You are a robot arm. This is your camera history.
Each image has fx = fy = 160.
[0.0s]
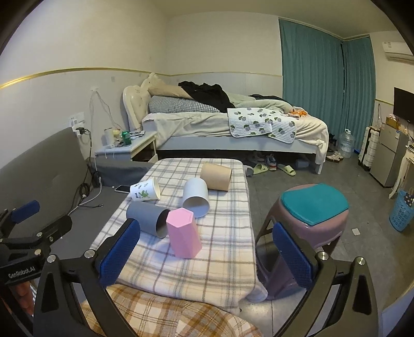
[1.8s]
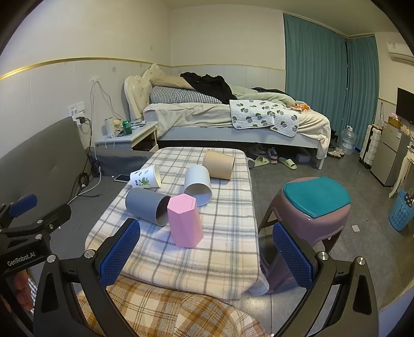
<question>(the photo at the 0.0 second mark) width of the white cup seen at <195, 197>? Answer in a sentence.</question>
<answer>A grasp on the white cup seen at <195, 197> requires a jaw opening of about 6.4cm.</answer>
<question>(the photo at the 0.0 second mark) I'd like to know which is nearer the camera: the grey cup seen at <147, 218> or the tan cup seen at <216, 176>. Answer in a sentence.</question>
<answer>In the comparison between the grey cup seen at <147, 218> and the tan cup seen at <216, 176>, the closer to the camera is the grey cup.</answer>
